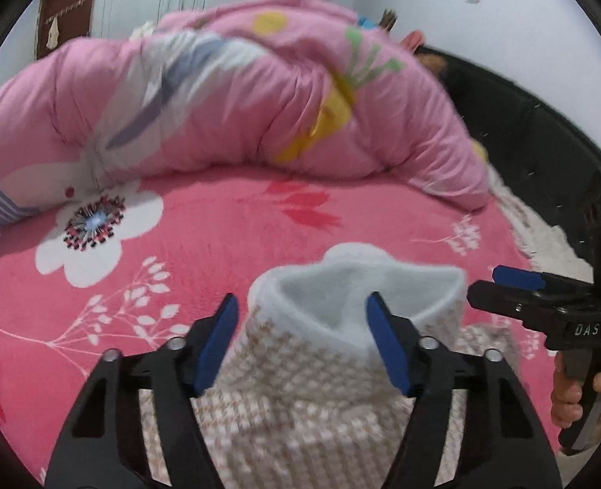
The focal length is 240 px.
pixel of the pink floral blanket: (208, 231)
fluffy white collar (x, y): (352, 289)
farther from viewpoint point (252, 77) vs point (385, 164): point (385, 164)
shallower of point (334, 202) and point (133, 314): point (133, 314)
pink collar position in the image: no pink collar in this image
the puffy pink duvet located at (243, 105) observed depth: 29.4 cm
